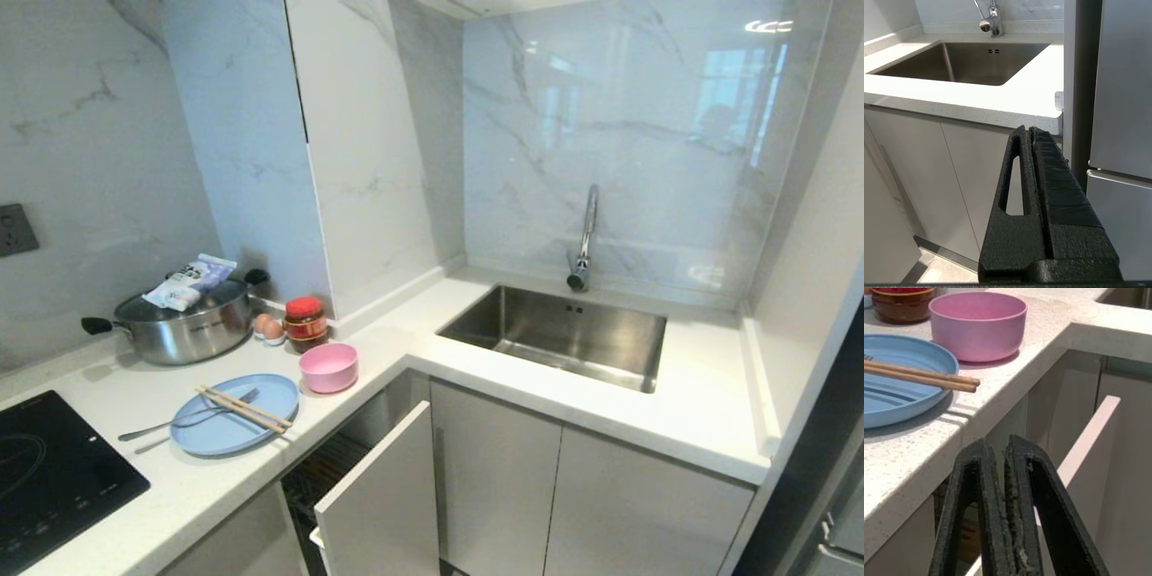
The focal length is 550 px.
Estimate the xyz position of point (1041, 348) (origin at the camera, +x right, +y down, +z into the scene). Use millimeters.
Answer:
(37, -101, 694)

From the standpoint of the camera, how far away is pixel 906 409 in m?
0.491

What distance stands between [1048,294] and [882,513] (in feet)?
1.879

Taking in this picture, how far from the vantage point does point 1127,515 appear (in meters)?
0.914

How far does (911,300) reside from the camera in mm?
731

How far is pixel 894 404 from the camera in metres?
0.532

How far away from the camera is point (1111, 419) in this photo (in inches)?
28.69

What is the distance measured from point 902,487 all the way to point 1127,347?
0.442m

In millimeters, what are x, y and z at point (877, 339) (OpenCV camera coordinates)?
(-153, -106, 630)

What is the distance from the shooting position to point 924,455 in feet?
1.534

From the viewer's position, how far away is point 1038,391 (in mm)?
813

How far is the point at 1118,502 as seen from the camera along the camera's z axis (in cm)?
90.6

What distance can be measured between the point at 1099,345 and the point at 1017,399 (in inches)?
7.81

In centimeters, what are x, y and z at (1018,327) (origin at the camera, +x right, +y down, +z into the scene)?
(0.8, -11.6, 63.4)

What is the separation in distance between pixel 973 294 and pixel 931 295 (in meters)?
0.087

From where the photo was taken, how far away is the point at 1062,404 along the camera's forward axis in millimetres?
859

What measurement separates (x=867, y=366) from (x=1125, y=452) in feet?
1.521
